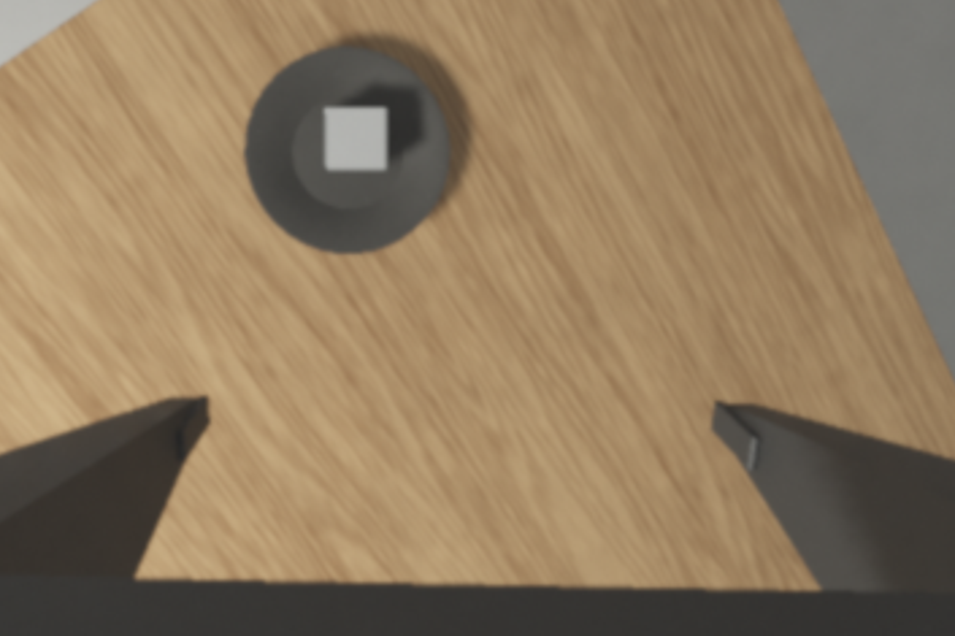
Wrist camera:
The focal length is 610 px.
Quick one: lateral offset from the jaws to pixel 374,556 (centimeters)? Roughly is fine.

4 centimeters to the left

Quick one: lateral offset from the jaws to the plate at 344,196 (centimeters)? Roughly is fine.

6 centimeters to the left

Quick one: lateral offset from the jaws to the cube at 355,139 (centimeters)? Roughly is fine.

4 centimeters to the left

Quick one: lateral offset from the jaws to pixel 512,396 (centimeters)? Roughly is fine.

7 centimeters to the right

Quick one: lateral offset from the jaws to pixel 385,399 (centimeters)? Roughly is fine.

3 centimeters to the left

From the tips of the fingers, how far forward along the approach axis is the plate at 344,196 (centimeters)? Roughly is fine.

32 centimeters

